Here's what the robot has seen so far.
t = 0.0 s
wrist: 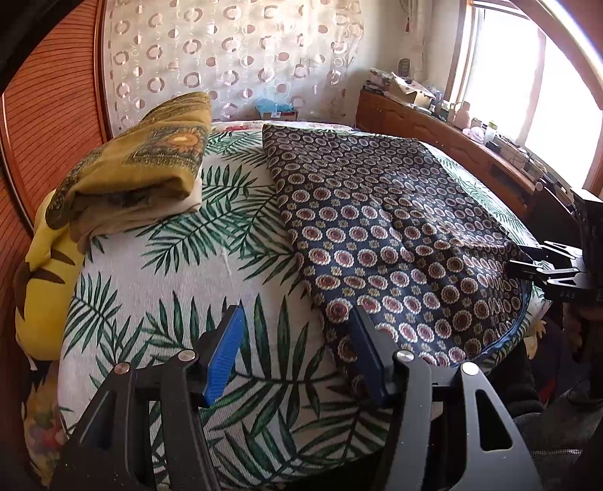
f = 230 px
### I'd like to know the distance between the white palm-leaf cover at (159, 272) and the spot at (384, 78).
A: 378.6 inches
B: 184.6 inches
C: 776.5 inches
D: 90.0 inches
D

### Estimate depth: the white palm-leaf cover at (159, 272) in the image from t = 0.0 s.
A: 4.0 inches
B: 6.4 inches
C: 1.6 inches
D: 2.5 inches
B

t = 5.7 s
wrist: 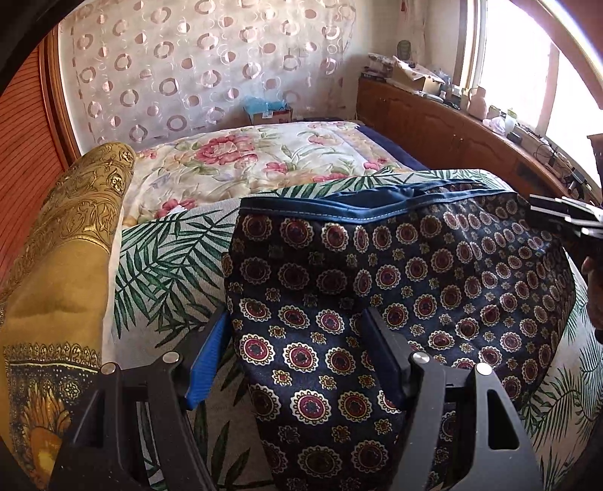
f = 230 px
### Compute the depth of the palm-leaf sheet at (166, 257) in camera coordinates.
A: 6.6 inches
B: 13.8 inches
A

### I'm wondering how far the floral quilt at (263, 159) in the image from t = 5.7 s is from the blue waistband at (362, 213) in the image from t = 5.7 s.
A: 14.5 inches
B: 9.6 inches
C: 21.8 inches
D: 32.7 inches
D

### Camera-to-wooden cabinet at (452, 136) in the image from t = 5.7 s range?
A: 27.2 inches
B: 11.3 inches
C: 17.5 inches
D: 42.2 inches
D

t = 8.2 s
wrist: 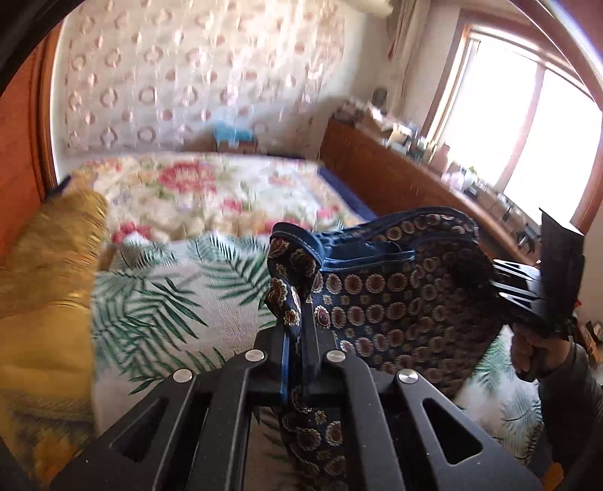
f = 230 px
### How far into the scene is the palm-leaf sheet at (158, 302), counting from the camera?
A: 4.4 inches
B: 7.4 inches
B

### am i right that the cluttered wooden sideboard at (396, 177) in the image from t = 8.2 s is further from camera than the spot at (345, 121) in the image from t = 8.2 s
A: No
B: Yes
A

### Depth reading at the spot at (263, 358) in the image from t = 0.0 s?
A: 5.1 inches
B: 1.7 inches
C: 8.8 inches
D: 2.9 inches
A

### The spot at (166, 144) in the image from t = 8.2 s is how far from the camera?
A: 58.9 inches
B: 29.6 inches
A

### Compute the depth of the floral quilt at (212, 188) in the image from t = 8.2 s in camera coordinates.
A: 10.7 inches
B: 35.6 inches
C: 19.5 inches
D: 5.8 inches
B

